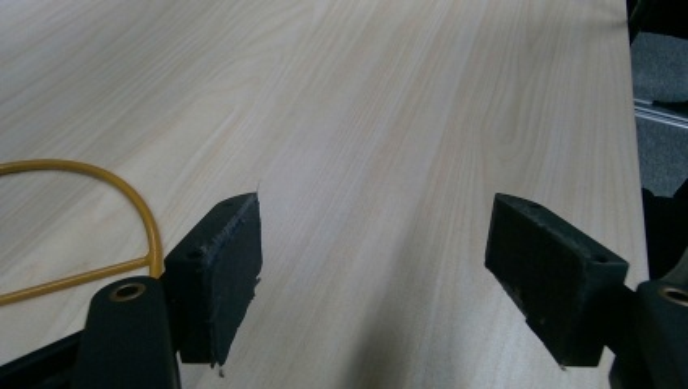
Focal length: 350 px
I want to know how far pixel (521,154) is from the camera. Pixel (521,154) sits about 199mm away.
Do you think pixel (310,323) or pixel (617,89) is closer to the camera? The closer one is pixel (310,323).
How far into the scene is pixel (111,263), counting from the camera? I'd say 162mm.
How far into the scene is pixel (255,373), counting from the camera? 137mm or so.
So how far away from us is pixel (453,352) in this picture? It's roughly 141mm from the lens.
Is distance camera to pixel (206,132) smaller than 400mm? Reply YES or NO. YES
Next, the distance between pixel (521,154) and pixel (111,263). My estimate is 218mm.
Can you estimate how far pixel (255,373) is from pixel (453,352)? About 79mm apart.
